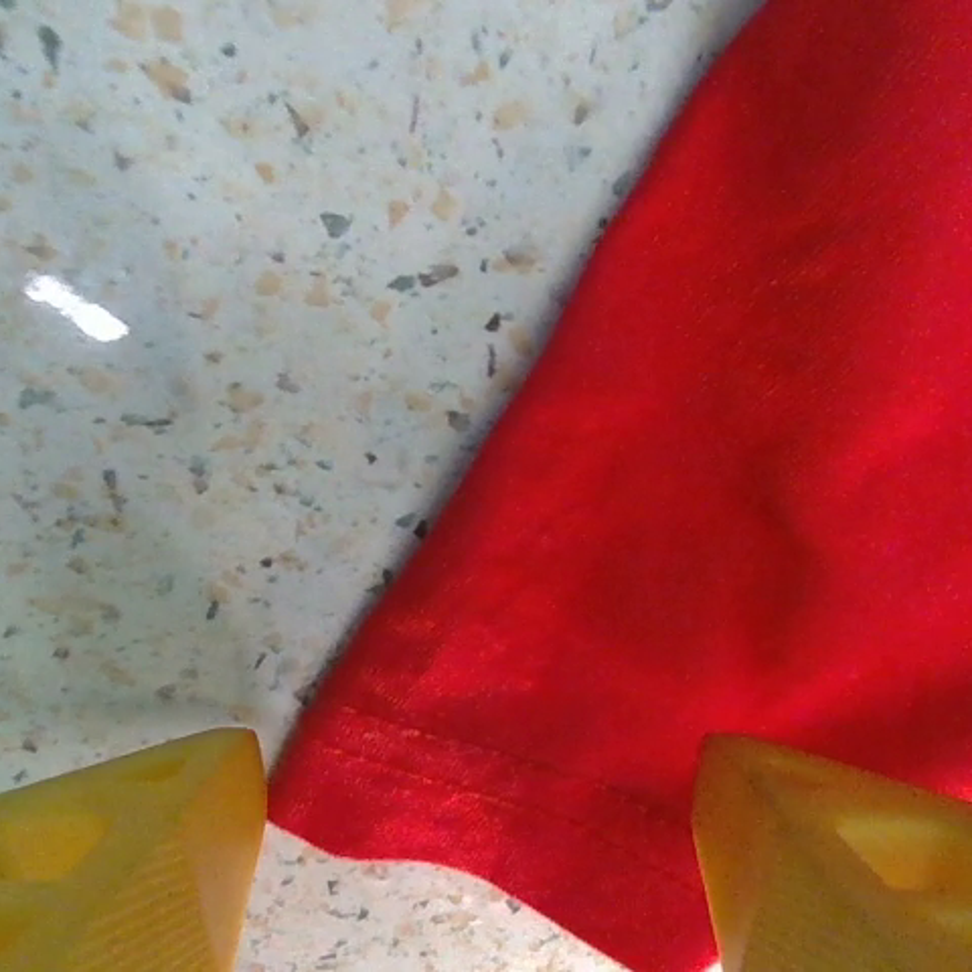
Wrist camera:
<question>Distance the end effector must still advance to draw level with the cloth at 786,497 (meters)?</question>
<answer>0.016 m</answer>
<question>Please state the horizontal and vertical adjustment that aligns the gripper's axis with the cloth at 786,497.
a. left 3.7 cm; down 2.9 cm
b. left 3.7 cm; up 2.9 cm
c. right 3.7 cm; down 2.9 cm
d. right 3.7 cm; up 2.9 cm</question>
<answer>d</answer>
